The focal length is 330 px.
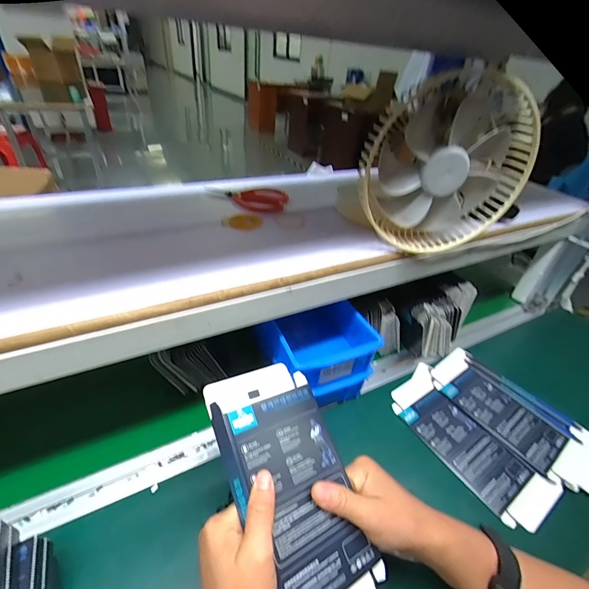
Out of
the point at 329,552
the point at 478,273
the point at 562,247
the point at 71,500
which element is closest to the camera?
the point at 329,552

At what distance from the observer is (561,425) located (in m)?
0.507

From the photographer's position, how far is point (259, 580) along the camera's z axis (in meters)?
0.234

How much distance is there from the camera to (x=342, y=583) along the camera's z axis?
0.270 meters

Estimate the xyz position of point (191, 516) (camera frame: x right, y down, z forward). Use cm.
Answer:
(-11.6, 25.1, 37.2)

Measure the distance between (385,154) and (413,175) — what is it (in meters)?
0.045

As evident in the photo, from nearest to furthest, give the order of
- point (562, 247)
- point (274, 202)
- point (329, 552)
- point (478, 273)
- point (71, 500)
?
point (329, 552)
point (71, 500)
point (274, 202)
point (562, 247)
point (478, 273)

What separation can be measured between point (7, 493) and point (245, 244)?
0.475 meters

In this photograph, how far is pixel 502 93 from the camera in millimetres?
351

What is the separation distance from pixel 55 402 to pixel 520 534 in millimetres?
854

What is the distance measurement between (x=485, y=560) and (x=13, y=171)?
186.0cm

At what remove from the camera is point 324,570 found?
0.269 metres

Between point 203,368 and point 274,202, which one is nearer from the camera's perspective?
point 203,368

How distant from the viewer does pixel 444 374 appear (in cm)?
57.0

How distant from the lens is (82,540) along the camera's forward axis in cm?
34.2

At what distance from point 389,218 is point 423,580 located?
1.318 feet

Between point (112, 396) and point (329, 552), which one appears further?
point (112, 396)

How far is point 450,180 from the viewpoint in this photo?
0.389 m

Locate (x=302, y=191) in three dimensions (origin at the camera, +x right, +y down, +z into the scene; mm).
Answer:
(17, -208, 670)

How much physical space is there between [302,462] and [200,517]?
0.534ft

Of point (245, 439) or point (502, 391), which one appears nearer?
point (245, 439)

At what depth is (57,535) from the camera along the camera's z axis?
34.5 cm

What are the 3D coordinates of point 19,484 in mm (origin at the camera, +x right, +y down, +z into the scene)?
(-388, 268, 466)
